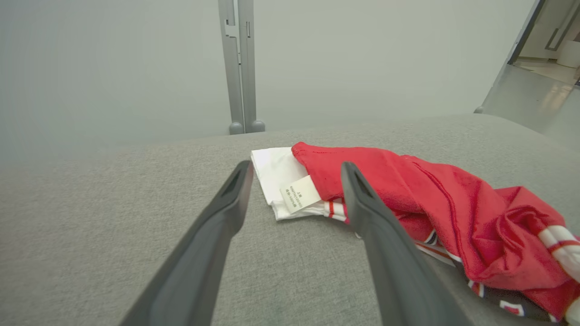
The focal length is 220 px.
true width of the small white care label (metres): 0.031
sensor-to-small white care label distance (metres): 0.203
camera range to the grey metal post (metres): 0.573
